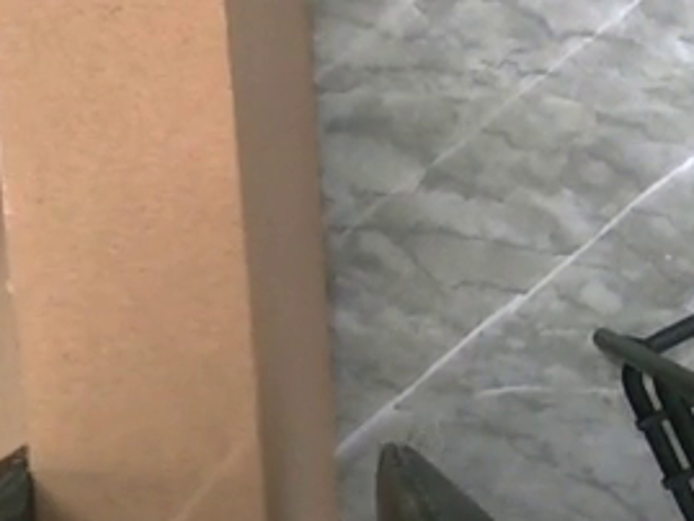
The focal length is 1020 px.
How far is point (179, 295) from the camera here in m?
0.128

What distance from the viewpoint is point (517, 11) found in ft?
0.849

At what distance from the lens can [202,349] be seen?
12.8 centimetres

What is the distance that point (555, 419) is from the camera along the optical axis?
0.263 m

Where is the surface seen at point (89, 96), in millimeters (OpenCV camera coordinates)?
(-32, -20, 126)

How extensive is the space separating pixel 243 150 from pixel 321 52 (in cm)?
13.0

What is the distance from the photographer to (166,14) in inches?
4.98

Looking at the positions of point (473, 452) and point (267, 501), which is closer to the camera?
point (267, 501)

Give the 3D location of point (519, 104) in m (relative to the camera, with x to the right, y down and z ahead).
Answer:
(0.042, -0.038, 0.260)

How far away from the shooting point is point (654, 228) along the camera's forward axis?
26.1 centimetres

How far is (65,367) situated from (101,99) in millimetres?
34

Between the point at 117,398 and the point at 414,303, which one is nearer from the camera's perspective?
the point at 117,398

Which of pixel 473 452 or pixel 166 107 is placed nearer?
pixel 166 107

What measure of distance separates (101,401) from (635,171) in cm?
17.2

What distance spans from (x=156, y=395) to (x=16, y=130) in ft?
0.124

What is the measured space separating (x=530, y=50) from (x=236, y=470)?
0.537 feet

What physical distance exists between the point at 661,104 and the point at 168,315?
0.561ft

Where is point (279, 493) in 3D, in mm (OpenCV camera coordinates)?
(-10, 33, 143)

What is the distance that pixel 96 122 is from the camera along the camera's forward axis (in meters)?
0.126

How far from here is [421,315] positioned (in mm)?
262

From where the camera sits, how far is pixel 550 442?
26.3cm
